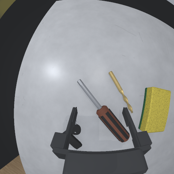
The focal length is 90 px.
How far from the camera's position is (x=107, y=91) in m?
0.154

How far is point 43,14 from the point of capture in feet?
4.152

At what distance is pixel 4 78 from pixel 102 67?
1.956m

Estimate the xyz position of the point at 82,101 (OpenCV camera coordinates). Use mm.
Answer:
(-8, 25, 156)

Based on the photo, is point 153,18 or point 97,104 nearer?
point 97,104

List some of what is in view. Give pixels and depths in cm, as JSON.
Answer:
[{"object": "plug", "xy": [74, 141], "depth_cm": 14.1}, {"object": "screwdriver", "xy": [107, 117], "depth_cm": 12.9}, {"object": "sponge", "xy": [155, 110], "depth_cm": 11.8}, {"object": "key", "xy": [76, 129], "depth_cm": 14.9}]

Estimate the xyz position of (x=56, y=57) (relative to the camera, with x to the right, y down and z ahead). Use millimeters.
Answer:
(-63, -60, 167)

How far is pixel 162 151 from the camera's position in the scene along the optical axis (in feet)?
0.420

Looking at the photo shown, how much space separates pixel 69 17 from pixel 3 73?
1948 mm

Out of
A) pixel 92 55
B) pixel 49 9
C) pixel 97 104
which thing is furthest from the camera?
pixel 49 9

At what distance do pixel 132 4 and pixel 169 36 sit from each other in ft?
7.002

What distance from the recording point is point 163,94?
0.119 metres

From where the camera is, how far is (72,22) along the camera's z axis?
6.83 inches

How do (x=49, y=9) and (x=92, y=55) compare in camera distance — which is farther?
(x=49, y=9)

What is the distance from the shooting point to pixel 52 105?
0.521ft

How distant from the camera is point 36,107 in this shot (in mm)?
161

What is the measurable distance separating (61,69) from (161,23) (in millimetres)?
347

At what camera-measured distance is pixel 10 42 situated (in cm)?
126.9
